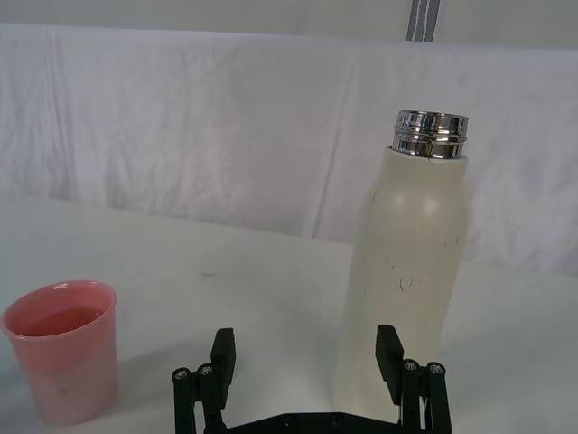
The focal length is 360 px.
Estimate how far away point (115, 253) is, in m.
0.50
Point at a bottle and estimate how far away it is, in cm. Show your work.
Location: (410, 240)
Edges: (353, 254), (455, 274)
Size in pixels = sqrt((455 - 353)^2 + (274 - 254)^2) = 104 px
Physical size: about 6.1 cm
Distance = focal length * physical size / size in pixels = 360 * 6.1 / 104 = 21.1 cm
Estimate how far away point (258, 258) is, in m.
0.51
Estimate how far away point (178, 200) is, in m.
0.69
